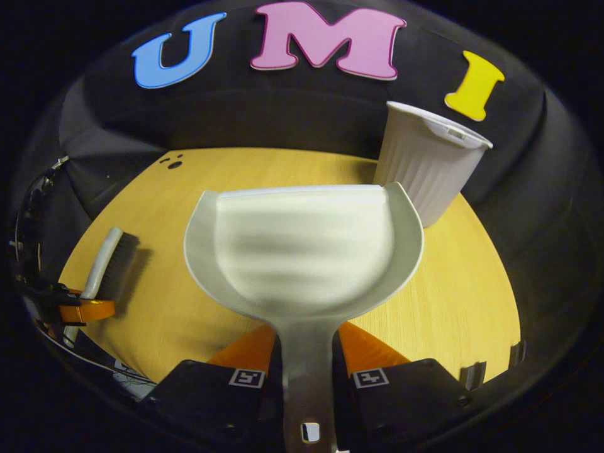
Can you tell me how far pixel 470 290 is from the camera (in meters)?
0.27

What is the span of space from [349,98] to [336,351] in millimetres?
564

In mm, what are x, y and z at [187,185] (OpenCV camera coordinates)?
(-296, -121, 452)

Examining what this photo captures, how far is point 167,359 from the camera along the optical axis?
17.3 centimetres

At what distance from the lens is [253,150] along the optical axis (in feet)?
1.96

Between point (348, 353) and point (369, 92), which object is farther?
point (369, 92)

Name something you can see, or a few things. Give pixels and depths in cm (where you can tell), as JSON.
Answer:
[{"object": "white ribbed garbage bin", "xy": [430, 166], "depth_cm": 27.8}, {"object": "desktop", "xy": [457, 295], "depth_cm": 26.9}, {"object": "pale dustpan", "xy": [302, 248]}]

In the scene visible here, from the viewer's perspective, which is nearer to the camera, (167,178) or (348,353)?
(348,353)

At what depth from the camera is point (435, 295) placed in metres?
0.27

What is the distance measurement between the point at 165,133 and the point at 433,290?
36.45 inches

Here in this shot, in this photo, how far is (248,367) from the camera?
0.07 metres

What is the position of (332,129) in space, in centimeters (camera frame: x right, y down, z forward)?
(8.6, -31.6, 51.4)

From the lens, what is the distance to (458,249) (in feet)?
1.14

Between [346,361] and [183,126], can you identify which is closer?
[346,361]

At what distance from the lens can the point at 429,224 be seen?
382 mm

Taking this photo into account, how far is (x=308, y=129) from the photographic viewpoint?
1.711 ft

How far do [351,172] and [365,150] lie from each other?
0.391 ft
